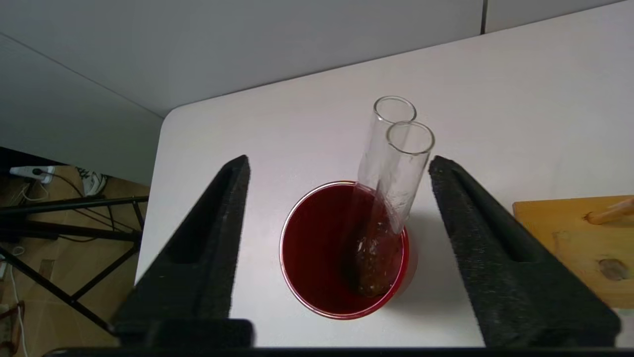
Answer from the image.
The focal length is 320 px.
Compared with the spot at (275, 156), is the spot at (82, 196) farther from the camera? (yes/no) yes
Find the distance between the spot at (172, 76) and the camera. [centimetres] around 35.9 cm
the depth at the spot at (59, 61)? [centimetres] around 33.3 cm
Can you tell how far the spot at (37, 34) is from the camera? [centimetres] around 29.5 cm
Give me the range from the camera to the spot at (305, 77). [centimetres] around 35.9 cm
